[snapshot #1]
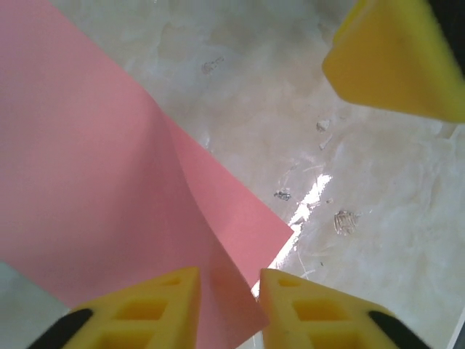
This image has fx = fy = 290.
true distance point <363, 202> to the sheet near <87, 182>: 151 millimeters
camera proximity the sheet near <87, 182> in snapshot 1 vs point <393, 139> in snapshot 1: the sheet near <87, 182> in snapshot 1
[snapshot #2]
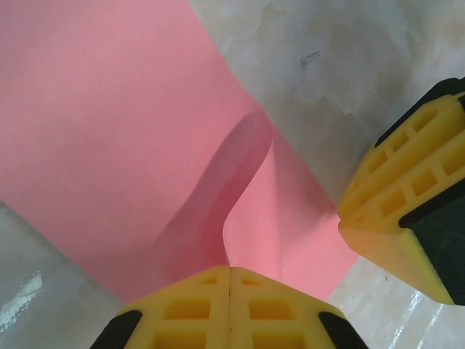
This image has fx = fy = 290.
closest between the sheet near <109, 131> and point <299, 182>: the sheet near <109, 131>
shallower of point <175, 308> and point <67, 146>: point <175, 308>
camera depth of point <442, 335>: 173 millimeters
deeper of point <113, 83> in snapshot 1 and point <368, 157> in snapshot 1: point <368, 157> in snapshot 1
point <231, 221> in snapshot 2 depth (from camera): 125 millimeters
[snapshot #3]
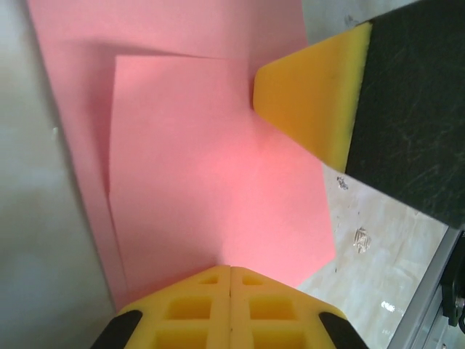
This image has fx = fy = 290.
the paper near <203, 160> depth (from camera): 88 millimeters
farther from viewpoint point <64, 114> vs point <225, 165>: point <225, 165>
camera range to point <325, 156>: 71 millimeters
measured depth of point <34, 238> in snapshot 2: 99 millimeters
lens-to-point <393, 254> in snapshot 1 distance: 171 millimeters
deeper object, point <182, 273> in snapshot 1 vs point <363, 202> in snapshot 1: point <363, 202> in snapshot 1
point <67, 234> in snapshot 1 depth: 131 millimeters
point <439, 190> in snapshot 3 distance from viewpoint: 62 millimeters
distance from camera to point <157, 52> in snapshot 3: 75 millimeters
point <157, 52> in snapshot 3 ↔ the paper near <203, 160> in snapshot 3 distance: 33 millimeters
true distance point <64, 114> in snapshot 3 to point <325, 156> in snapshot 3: 61 millimeters
